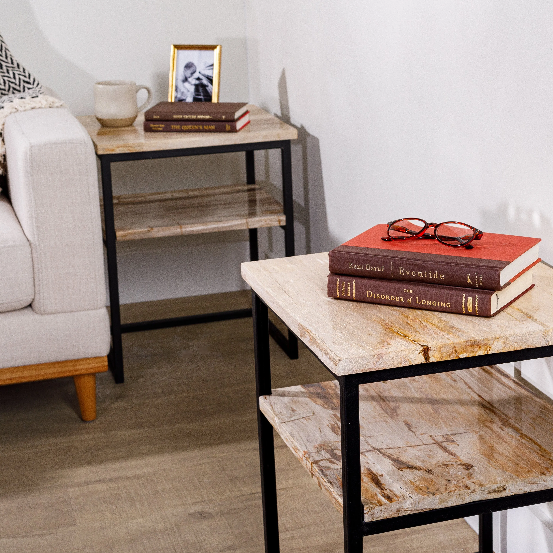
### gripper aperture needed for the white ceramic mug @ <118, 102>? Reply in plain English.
Around 12 cm, I'd say.

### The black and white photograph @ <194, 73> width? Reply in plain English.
Roughly 11 cm.

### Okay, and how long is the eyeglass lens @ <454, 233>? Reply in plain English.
I make the eyeglass lens @ <454, 233> about 5 cm.

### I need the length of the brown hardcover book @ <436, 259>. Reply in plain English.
That's around 25 cm.

